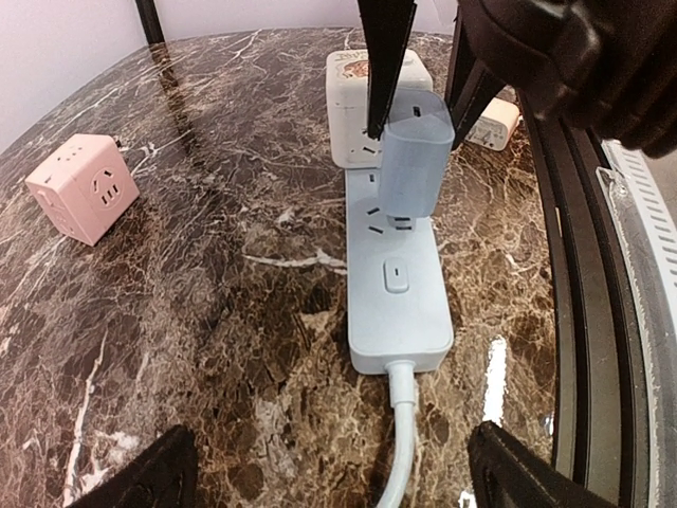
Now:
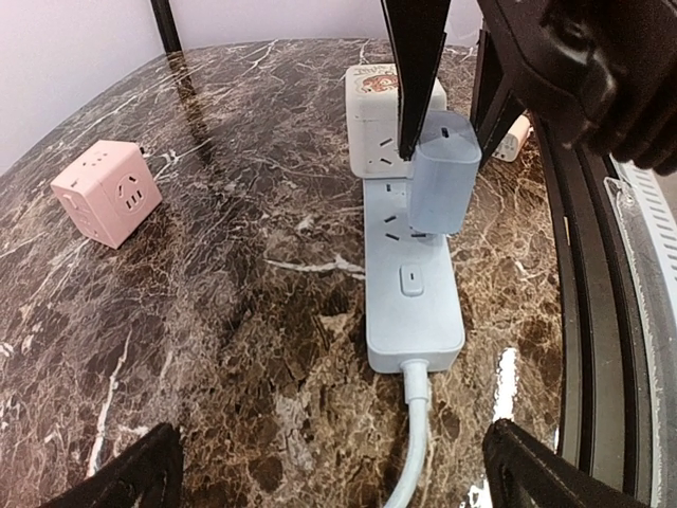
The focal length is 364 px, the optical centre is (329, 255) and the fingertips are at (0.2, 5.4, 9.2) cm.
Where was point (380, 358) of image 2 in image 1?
[363, 359]
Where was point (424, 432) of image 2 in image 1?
[411, 437]
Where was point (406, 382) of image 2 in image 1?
[392, 384]
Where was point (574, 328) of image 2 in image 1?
[568, 324]
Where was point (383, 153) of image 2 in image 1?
[365, 142]
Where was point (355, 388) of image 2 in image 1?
[338, 391]
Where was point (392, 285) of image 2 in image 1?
[375, 281]
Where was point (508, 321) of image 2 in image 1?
[498, 317]
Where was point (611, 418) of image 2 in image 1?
[607, 418]
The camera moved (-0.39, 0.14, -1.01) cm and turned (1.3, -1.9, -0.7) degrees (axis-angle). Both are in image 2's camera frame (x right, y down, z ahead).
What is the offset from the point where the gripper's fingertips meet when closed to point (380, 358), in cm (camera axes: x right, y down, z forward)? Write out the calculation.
In image 1: (363, 359)
Lens distortion: small
With the camera's turn undone = (363, 359) rotated by (-1.3, 1.9, 0.7) degrees = (374, 369)
Shift in y = 369 - 358 = 11 px
Pixels from centre = 369 - 255 = 114 px
Depth = (focal length * move down - pixels from centre * move ahead) / shift = (364 * 0.14 - 114 * (-1.01)) / 11 = (50.96 - (-115.14)) / 11 = 166.1 / 11 = 15.1 cm
Right of the camera: about 2.2 cm
Down from the camera: about 4.4 cm
From the fingertips = (right, down, depth) - fingertips = (2.2, 4.4, 15.1) - (0.2, 5.4, 9.2) = (2.0, -1.0, 5.9) cm
Would the fingertips close on that exact spot? no
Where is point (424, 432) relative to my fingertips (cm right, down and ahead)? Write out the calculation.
In image 1: (411, 437)
Lens distortion: noticeable, but triangulation still works here
With the camera's turn undone = (411, 437) rotated by (-1.3, 1.9, 0.7) degrees = (423, 450)
Shift in y = 450 - 432 = 18 px
Pixels from centre = 450 - 255 = 195 px
Depth = (focal length * move down - pixels from centre * move ahead) / shift = (364 * 0.14 - 195 * (-1.01)) / 18 = (50.96 - (-196.95)) / 18 = 247.91 / 18 = 13.8 cm
Right of the camera: about 4.0 cm
Down from the camera: about 7.5 cm
From the fingertips = (right, down, depth) - fingertips = (4.0, 7.5, 13.8) - (0.2, 5.4, 9.2) = (3.8, 2.1, 4.6) cm
Would the fingertips close on that exact spot? no
